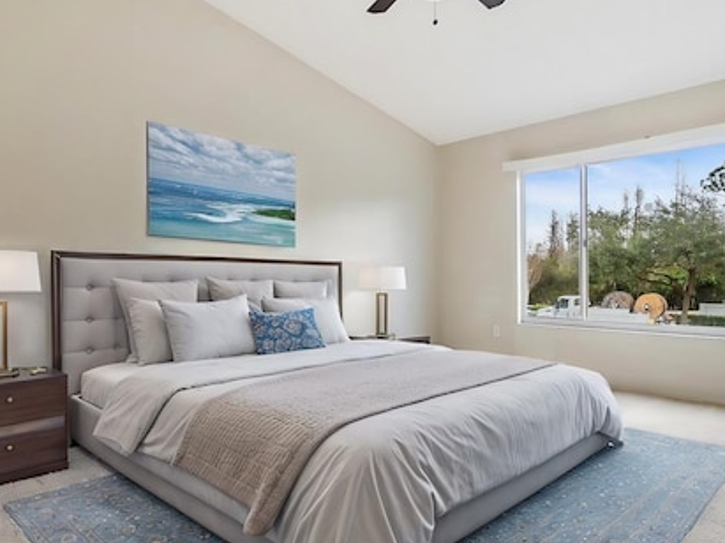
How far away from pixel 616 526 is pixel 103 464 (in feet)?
8.85

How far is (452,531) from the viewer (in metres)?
1.92

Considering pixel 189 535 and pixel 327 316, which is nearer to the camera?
pixel 189 535

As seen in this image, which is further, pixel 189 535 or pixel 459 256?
pixel 459 256

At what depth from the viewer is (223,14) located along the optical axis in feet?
13.9

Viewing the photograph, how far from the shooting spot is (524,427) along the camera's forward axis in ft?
7.29

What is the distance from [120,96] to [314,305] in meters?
1.96

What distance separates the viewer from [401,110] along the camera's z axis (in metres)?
5.33

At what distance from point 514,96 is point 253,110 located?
2301mm

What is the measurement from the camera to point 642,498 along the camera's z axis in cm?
233

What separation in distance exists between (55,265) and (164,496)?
1751mm

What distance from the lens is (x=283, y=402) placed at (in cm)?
207

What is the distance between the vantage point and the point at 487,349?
5480 mm

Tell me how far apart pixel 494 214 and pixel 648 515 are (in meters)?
3.71

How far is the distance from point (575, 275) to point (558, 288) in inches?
8.5

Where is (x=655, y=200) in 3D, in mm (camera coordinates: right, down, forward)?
(2625, -635, 4488)

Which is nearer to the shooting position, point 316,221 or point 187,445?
point 187,445

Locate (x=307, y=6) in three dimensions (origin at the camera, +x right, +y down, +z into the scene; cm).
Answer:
(-39, -196, 399)

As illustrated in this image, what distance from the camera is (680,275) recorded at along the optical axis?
433 centimetres

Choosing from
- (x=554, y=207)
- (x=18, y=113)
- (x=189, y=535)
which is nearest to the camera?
(x=189, y=535)

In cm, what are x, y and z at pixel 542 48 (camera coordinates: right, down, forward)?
(139, -170, 397)

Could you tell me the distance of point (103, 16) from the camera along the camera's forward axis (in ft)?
12.0

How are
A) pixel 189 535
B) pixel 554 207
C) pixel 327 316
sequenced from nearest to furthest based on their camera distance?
pixel 189 535
pixel 327 316
pixel 554 207
